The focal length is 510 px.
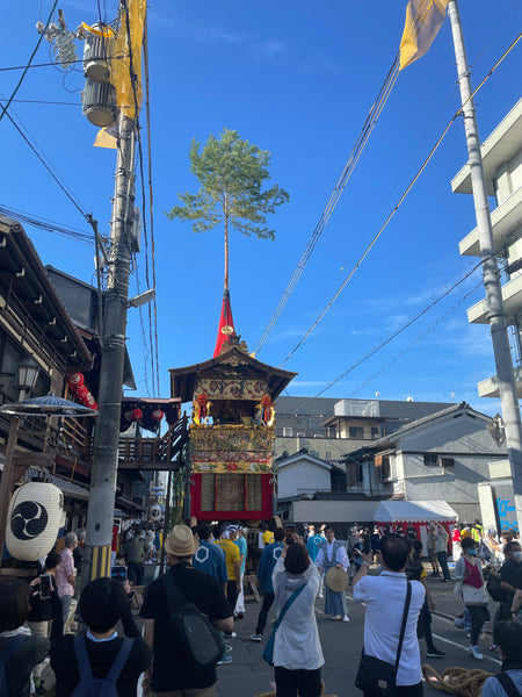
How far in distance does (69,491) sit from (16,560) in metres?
3.46

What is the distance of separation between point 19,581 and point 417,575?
6536mm

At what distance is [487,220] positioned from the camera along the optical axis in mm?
11047

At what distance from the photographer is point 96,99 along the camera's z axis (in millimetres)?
9047

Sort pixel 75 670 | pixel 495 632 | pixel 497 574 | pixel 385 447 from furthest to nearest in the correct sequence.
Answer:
pixel 385 447, pixel 497 574, pixel 495 632, pixel 75 670

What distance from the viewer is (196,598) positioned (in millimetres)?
3420

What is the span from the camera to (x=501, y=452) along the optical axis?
30188mm

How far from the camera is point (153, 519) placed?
44.4 metres

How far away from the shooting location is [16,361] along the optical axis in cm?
1135

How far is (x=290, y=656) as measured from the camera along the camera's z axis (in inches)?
162

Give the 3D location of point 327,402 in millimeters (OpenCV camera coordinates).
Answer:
(7352, 5946, 55781)

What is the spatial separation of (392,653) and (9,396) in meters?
9.33

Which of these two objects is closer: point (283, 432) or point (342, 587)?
point (342, 587)

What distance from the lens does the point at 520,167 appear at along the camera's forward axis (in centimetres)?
1967

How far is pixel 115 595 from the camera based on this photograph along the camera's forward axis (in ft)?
8.89

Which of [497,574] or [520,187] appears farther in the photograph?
[520,187]

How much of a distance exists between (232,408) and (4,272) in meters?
13.9

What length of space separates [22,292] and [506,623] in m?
10.4

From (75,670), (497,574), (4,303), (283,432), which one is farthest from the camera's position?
(283,432)

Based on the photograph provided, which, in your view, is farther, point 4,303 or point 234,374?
point 234,374

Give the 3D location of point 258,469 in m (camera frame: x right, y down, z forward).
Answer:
(-0.11, 4.63, 19.34)

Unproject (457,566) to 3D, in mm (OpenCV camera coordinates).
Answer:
(3202, 3542, 8242)

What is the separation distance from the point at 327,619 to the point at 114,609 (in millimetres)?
9090
